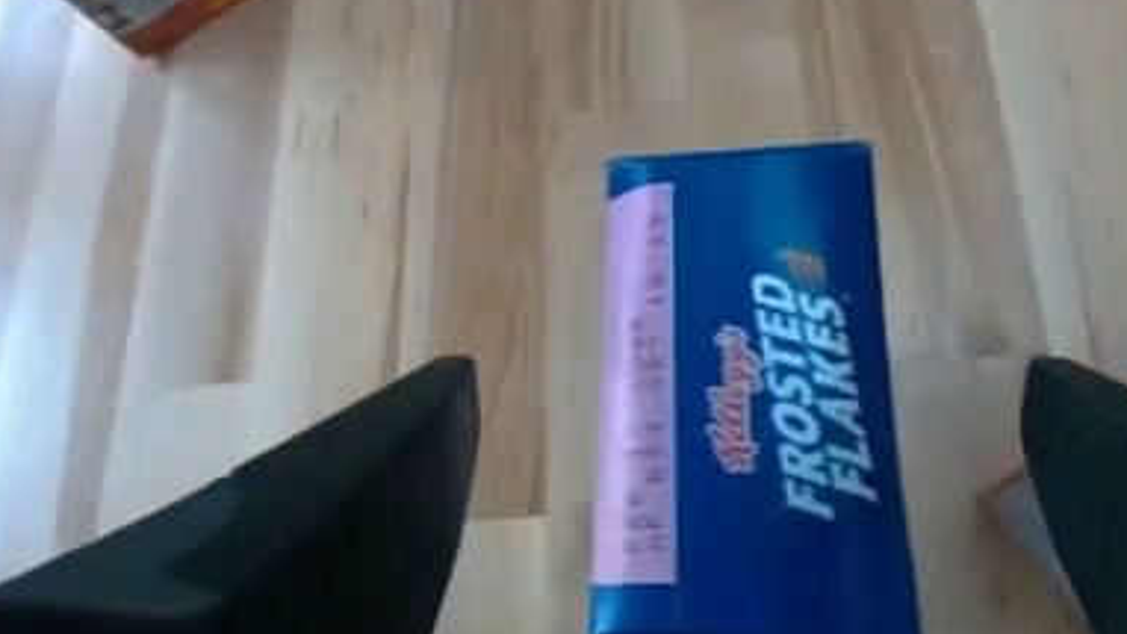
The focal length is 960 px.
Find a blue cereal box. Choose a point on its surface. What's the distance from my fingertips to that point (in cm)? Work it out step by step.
Where the fingertips would meet: pixel (764, 405), depth ≈ 11.0 cm
Blue cereal box: pixel (759, 408), depth ≈ 12.4 cm
Forward = object depth − fingertip depth = 12.4 − 11.0 = 1.4 cm
Right of the fingertips ≈ 0.1 cm
Down from the fingertips ≈ 0.3 cm
Straight-line distance = √(forward² + right² + down²) = √(1.4² + 0.1² + 0.3²) = 1.4 cm
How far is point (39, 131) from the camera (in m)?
0.332
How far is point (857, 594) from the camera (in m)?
0.116
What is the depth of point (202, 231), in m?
0.304
